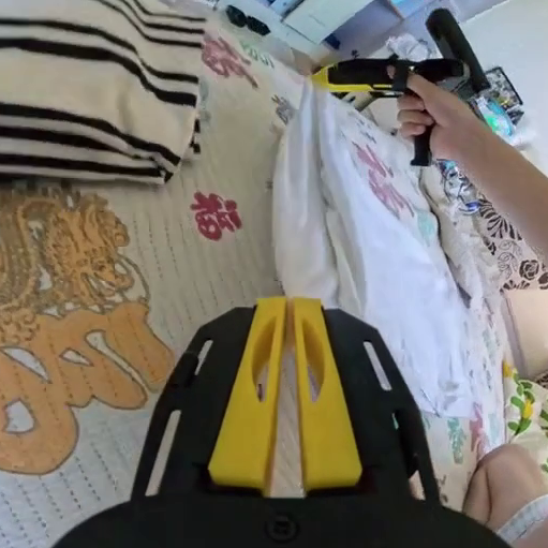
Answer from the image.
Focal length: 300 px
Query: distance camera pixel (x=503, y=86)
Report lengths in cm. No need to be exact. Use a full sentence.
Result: Along the camera's viewing axis, pixel (x=503, y=86) is 148 cm out.
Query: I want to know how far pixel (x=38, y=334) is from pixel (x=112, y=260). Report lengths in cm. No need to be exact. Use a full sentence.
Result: Pixel (x=38, y=334) and pixel (x=112, y=260) are 7 cm apart.
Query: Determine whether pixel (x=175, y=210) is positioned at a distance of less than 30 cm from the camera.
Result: Yes.
